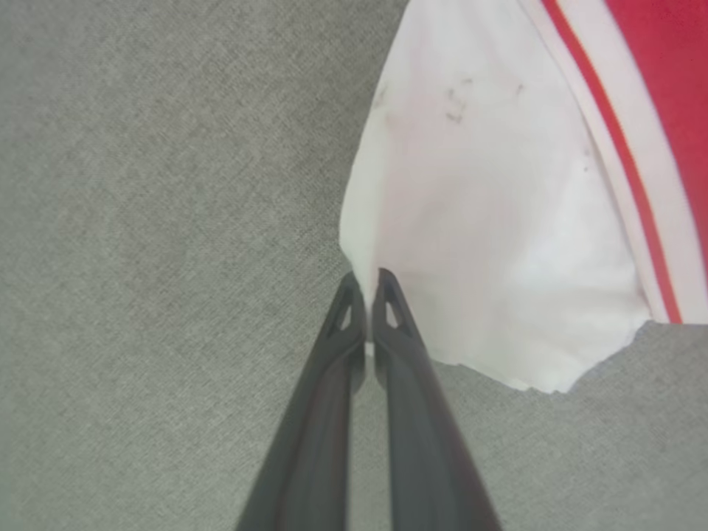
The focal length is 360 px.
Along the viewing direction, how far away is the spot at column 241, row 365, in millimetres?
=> Measured from the camera, the spot at column 241, row 365 is 154 mm away.
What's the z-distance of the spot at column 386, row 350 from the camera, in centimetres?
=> Seen from the camera, the spot at column 386, row 350 lies at a depth of 8 cm.
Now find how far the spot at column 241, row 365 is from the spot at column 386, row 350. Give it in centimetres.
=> The actual distance between the spot at column 386, row 350 and the spot at column 241, row 365 is close to 10 cm.
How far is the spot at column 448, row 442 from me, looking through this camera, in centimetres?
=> The distance from the camera to the spot at column 448, row 442 is 6 cm.
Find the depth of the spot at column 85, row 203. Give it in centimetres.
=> The z-distance from the camera to the spot at column 85, row 203 is 15 cm.
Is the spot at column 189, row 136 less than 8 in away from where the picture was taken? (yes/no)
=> Yes.
